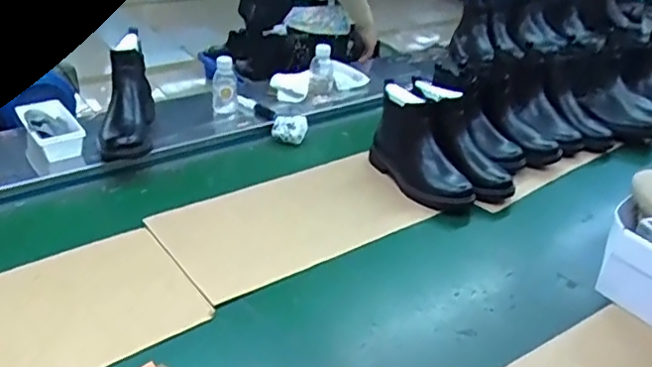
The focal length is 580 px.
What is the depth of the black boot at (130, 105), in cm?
111.3
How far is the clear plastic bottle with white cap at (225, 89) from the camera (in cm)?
124.3
